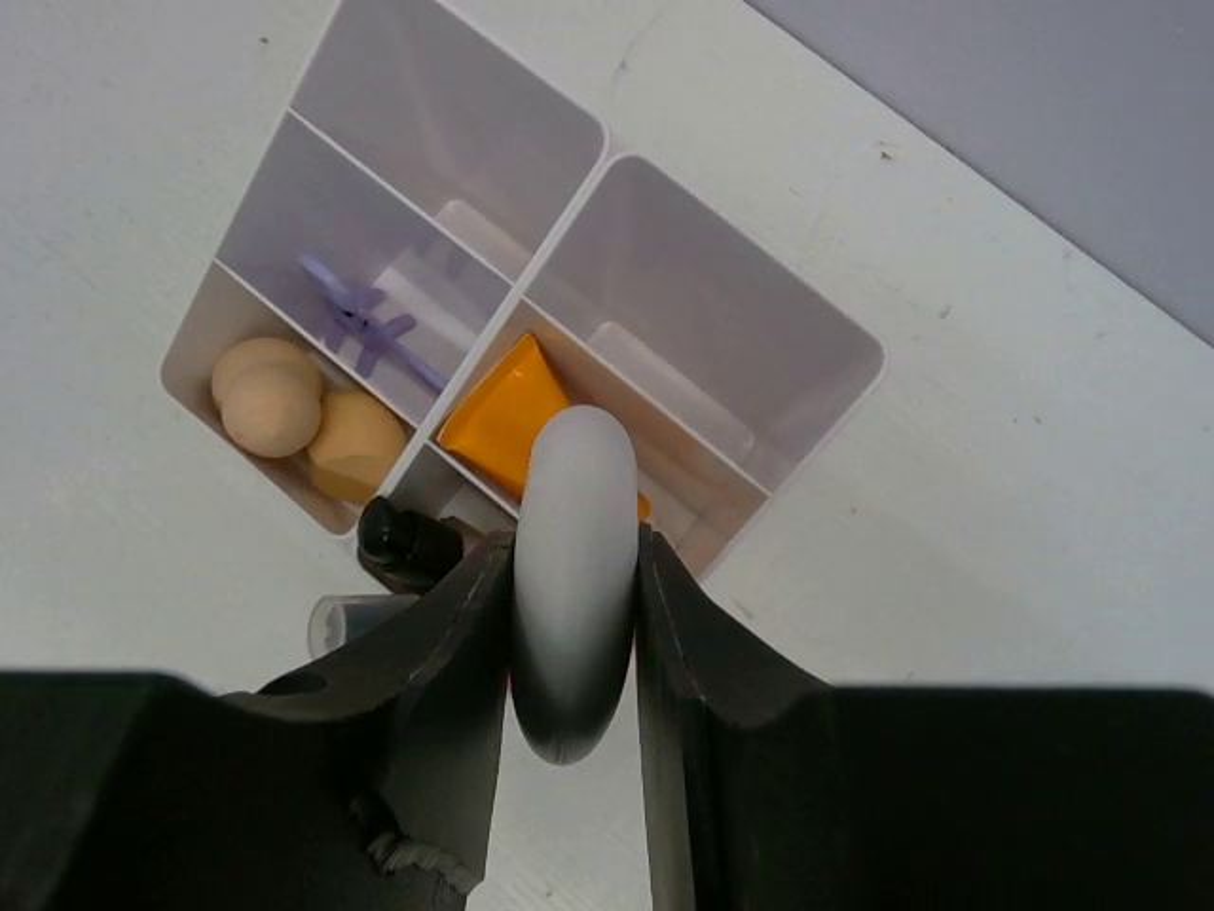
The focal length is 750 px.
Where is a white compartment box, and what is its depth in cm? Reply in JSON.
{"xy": [441, 175], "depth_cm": 32.4}
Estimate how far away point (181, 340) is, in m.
0.26
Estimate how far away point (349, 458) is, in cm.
27.8
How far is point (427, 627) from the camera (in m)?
0.09
